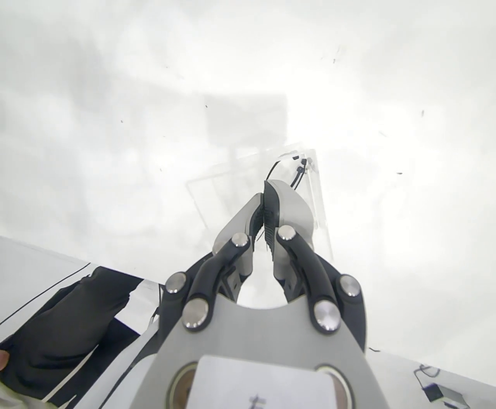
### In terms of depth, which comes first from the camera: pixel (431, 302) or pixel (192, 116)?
Pixel (192, 116).

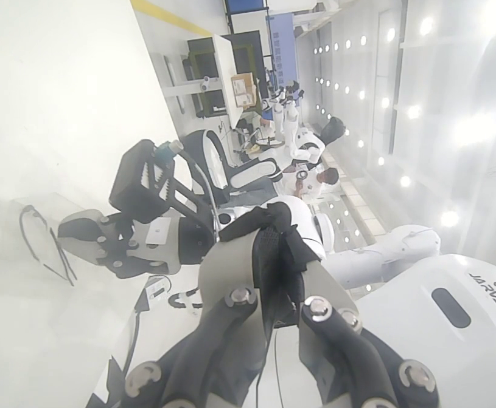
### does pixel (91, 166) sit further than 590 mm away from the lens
No.

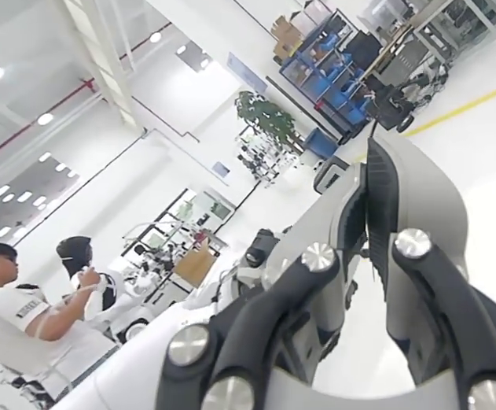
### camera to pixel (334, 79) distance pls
4487 mm.

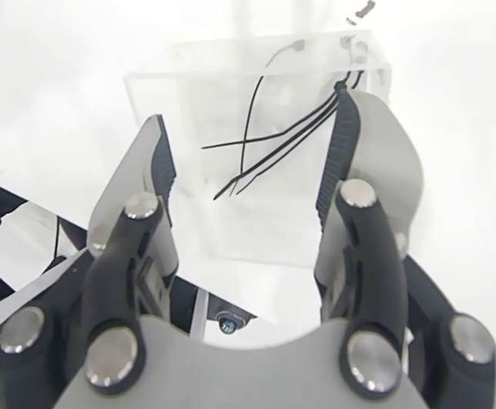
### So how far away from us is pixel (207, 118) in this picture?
167 mm.

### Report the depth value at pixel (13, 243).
1536 mm.

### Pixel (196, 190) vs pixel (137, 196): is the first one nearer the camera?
No.

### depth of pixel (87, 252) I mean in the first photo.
211 mm.

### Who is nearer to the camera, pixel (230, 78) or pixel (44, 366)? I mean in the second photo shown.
Pixel (44, 366).

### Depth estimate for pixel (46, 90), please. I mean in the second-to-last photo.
7450 mm.

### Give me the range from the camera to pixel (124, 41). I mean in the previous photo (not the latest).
6856 mm.

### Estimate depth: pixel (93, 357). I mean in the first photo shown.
556 mm.

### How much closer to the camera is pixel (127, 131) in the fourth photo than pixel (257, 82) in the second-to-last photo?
4869 mm.

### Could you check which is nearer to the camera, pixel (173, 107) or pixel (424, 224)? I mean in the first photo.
Pixel (173, 107).

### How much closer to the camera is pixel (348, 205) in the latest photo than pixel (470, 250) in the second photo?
3543 mm.

